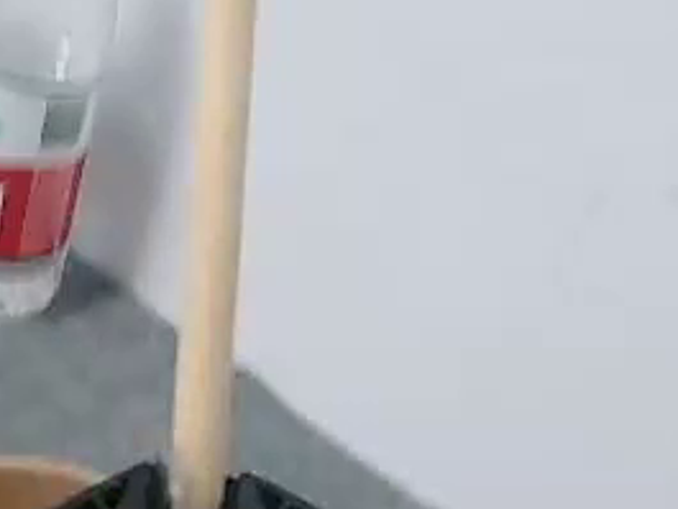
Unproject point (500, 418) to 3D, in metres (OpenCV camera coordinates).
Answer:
(0.064, 0.066, 0.472)

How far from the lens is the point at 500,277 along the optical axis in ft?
1.491

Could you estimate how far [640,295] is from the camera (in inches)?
16.81

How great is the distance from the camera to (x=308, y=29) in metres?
0.468

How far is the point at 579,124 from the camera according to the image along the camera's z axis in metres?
0.420

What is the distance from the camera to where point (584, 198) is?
16.84 inches

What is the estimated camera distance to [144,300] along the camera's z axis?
0.560 metres

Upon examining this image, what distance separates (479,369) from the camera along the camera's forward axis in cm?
47.1

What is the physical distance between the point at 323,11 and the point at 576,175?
4.68 inches

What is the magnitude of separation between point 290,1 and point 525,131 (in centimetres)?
11.1

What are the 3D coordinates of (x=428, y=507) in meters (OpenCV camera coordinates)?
(0.038, 0.108, 0.500)

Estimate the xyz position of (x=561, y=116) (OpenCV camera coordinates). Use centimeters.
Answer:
(7.9, -4.9, 42.3)

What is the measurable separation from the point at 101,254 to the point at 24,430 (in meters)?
0.124

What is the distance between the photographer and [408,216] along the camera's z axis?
468 millimetres

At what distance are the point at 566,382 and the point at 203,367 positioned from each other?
1.129 ft

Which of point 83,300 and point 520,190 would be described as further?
point 83,300

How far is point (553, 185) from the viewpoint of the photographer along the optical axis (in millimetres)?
432

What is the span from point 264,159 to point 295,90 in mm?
35

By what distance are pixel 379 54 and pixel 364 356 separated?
0.426ft
